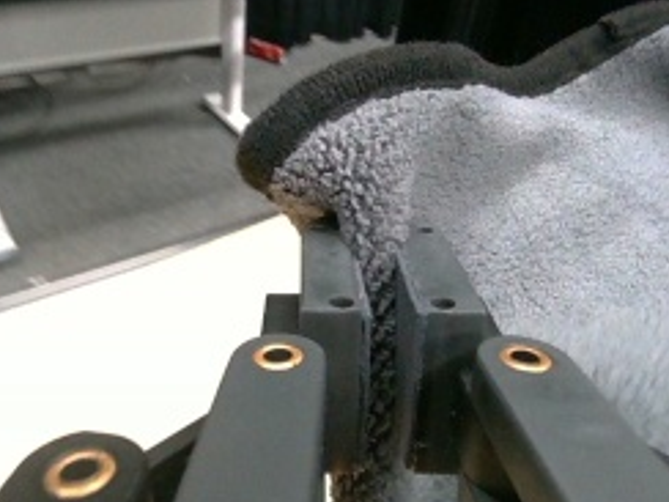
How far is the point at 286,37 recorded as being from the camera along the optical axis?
86.49 inches

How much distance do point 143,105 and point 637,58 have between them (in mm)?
1775

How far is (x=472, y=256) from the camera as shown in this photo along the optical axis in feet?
0.407

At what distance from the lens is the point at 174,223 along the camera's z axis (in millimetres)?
1379

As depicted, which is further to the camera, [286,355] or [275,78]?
[275,78]

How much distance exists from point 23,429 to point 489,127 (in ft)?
0.865

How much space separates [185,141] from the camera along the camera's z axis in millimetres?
1652

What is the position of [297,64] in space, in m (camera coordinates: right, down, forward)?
(-0.138, -0.688, 2.167)

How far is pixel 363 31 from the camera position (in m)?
2.454

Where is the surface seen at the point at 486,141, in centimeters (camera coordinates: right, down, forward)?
(3.4, -2.5, 13.4)

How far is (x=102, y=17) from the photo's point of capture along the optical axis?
1.409 metres

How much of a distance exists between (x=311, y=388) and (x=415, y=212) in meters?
0.059

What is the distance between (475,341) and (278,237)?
346 mm

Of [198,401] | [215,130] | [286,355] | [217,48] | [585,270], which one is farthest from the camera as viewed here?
[217,48]

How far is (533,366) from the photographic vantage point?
0.235 ft

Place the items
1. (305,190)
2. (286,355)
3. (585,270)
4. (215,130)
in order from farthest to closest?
(215,130) > (585,270) > (305,190) > (286,355)

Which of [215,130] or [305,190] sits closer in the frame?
[305,190]

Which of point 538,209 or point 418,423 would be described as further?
point 538,209

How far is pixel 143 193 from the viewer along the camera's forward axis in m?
1.449

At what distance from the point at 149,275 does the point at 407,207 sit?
0.297 meters

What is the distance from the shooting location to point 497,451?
0.218 ft

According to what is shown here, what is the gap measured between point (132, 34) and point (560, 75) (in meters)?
1.522

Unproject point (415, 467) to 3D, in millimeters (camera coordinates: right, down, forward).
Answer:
(11, 30, 83)
